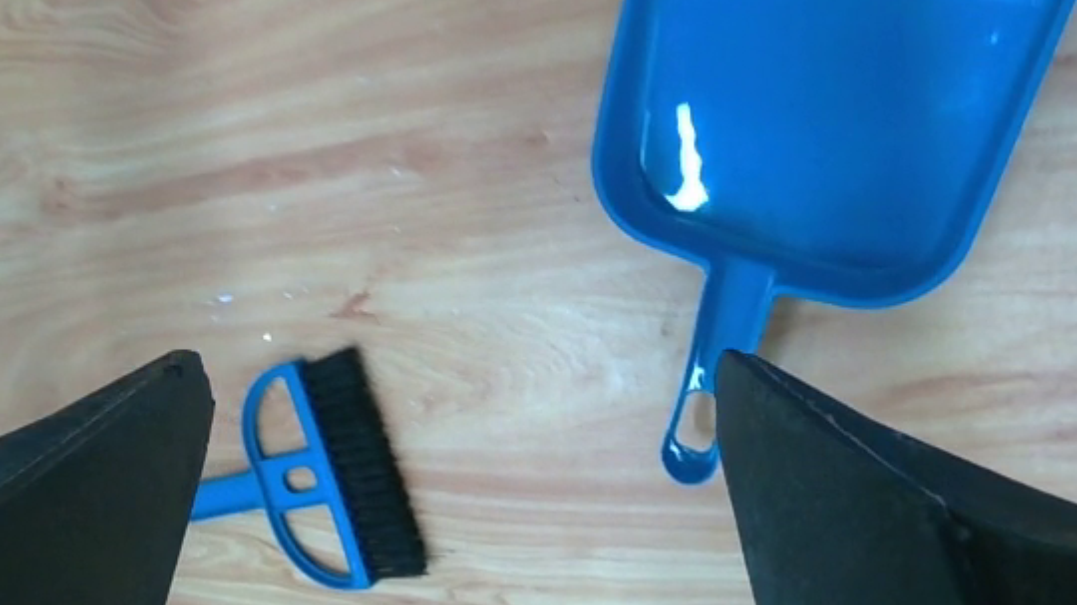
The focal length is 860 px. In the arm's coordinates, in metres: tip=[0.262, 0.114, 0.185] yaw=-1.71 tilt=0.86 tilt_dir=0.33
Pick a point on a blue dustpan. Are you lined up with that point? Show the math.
Blue dustpan: at (832, 50)
Spot straight below the gripper: (664, 262)
Gap right in the picture ≈ 0.046 m
Gap up in the picture ≈ 0.066 m
Picture right, in the arm's axes = (cos(yaw), sin(yaw)) = (cos(-1.71), sin(-1.71)) = (-0.139, -0.990)
Picture up, in the arm's axes = (-sin(yaw), cos(yaw)) = (0.990, -0.139)
Move = gap right × picture right + gap up × picture up = 0.046 × (-0.139, -0.990) + 0.066 × (0.990, -0.139) = (0.059, -0.055) m
Goal = tip + move = (0.262, 0.114) + (0.059, -0.055) = (0.321, 0.059) m
Distance to move = √(0.059² + (-0.055)²) = 0.081 m
Lined up (within 0.02 m)? 0.081 ≥ 0.02, so no
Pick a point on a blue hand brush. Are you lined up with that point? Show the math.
Blue hand brush: at (356, 488)
Spot straight below the gripper: (664, 262)
Gap right in the picture ≈ -0.142 m
Gap up in the picture ≈ -0.111 m
Picture right, in the arm's axes = (cos(yaw), sin(yaw)) = (cos(-1.71), sin(-1.71)) = (-0.139, -0.990)
Picture up, in the arm's axes = (-sin(yaw), cos(yaw)) = (0.990, -0.139)
Move = gap right × picture right + gap up × picture up = -0.142 × (-0.139, -0.990) + (-0.111) × (0.990, -0.139) = (-0.090, 0.156) m
Goal = tip + move = (0.262, 0.114) + (-0.090, 0.156) = (0.172, 0.270) m
Distance to move = √((-0.090)² + 0.156²) = 0.180 m
Lined up (within 0.02 m)? 0.180 ≥ 0.02, so no
